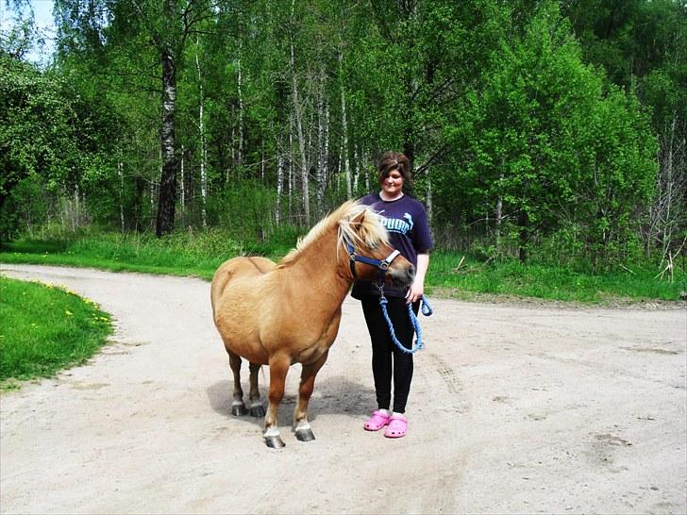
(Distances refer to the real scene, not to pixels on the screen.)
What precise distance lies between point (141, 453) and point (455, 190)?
20.0 metres

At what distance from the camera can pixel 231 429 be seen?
195 inches

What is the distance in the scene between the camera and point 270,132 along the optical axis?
2870cm

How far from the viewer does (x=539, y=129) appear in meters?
17.8

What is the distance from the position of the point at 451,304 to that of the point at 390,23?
12.3 metres

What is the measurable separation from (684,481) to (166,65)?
20434mm

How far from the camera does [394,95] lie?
61.8 ft

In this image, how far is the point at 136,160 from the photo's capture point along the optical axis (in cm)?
2739

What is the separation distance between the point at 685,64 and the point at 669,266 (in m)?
21.2

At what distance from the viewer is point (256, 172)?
3628 centimetres

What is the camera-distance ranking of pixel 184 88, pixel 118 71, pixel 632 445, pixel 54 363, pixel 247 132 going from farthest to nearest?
pixel 247 132, pixel 184 88, pixel 118 71, pixel 54 363, pixel 632 445

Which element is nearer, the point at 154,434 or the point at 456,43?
the point at 154,434

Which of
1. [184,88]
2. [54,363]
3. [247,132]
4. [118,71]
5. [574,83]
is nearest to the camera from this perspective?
[54,363]

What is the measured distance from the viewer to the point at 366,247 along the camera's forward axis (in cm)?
435

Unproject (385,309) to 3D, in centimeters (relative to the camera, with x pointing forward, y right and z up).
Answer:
(470, 34, -42)

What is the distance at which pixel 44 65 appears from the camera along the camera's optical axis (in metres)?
22.9

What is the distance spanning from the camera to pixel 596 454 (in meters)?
4.45

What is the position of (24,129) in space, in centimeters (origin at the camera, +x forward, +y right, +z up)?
(1950, -1063, 425)

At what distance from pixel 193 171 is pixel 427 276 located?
81.6 feet

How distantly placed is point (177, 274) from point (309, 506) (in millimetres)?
12944

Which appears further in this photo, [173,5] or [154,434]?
[173,5]

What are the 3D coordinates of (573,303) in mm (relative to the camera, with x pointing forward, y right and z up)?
(12188, 4777, -951)

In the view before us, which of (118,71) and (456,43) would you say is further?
(118,71)
